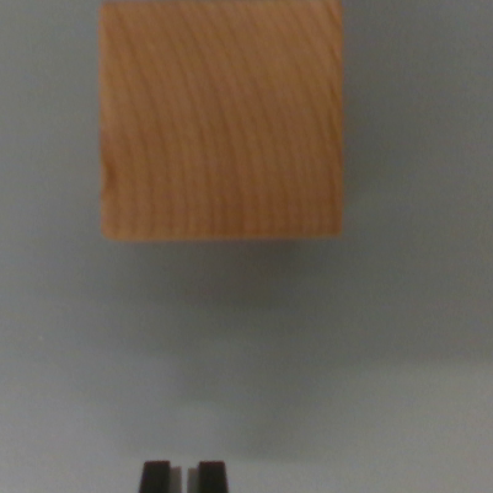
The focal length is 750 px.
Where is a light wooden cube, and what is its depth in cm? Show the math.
Location: (219, 117)
Endpoints: (99, 121), (343, 116)
Apparent size = sqrt((343 - 99)^2 + (121 - 116)^2) = 244 px
Physical size: about 4.3 cm
Distance from the camera = focal length * physical size / apparent size = 750 * 4.3 / 244 = 13.2 cm
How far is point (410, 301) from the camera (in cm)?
17.9
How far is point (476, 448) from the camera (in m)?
0.18
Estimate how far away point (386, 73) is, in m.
0.18
